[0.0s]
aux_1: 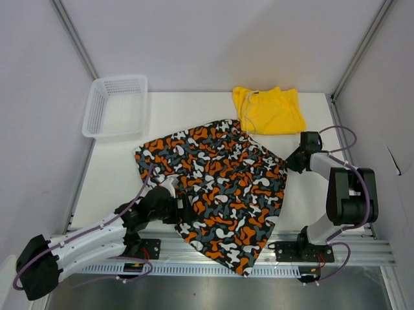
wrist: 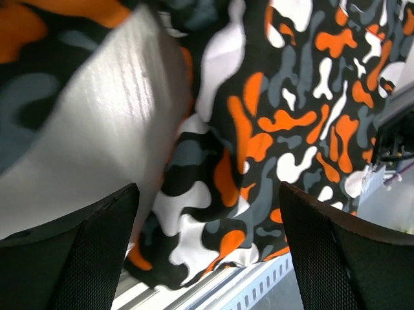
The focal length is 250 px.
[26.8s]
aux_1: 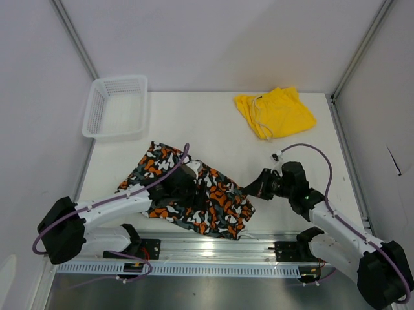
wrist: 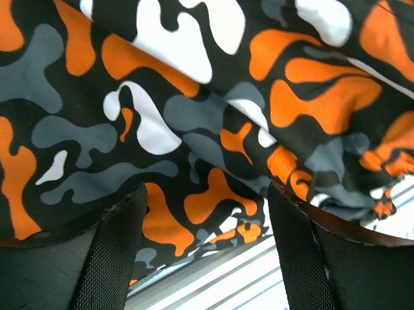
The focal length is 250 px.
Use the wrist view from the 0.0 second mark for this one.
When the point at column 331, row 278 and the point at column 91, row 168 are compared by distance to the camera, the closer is the point at column 331, row 278.
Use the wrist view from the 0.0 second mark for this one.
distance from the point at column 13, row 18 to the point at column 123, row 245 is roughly 105 millimetres
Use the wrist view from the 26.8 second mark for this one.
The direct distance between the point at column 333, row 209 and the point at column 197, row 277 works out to 133 millimetres.
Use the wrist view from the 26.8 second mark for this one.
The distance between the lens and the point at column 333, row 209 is 190 millimetres.
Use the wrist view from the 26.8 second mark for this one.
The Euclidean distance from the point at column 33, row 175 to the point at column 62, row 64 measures 68 millimetres.
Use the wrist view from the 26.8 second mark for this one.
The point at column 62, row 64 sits 137 millimetres from the camera.
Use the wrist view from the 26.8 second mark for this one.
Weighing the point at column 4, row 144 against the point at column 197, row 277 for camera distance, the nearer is the point at column 4, row 144.
